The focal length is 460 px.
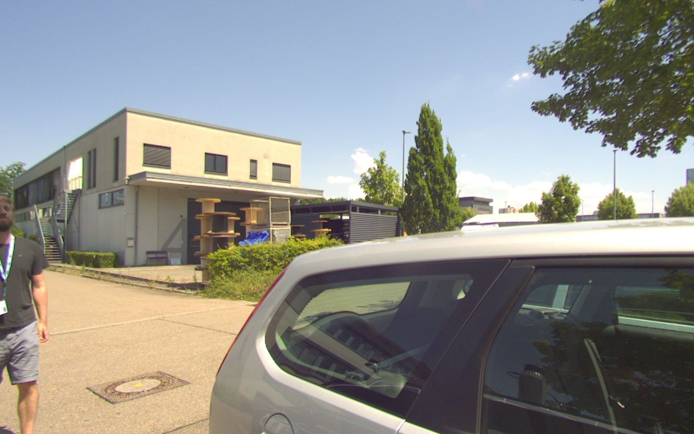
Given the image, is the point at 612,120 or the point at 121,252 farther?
the point at 121,252

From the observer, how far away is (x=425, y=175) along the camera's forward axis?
27280mm

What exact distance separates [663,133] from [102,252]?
30.9 metres

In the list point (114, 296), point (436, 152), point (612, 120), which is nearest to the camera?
point (612, 120)

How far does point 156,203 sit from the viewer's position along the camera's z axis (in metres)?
28.5

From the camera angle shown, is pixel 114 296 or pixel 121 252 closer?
pixel 114 296

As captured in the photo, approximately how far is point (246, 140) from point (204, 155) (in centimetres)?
336

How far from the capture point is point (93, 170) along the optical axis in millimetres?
33169

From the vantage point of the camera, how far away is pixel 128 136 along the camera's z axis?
27.6 metres

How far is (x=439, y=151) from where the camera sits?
27.1 m

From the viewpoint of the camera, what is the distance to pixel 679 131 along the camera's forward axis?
30.8 feet

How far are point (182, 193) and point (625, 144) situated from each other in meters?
25.6

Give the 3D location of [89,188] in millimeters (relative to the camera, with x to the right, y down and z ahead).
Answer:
(-18228, -1971, 33333)

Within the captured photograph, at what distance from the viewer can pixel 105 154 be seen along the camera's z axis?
1199 inches

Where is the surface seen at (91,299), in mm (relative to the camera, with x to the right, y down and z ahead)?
(-7197, 2276, 13133)

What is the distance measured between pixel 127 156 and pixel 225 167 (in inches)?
244

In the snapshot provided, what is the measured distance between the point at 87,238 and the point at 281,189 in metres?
14.7

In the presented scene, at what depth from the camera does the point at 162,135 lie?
28.9 meters

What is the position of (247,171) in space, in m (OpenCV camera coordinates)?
(-6.98, -3.08, 32.72)

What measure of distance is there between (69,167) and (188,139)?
15.7m

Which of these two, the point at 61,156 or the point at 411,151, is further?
the point at 61,156

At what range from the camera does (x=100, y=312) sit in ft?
34.0

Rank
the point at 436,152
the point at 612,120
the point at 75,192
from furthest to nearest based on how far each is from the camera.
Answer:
the point at 75,192 > the point at 436,152 > the point at 612,120
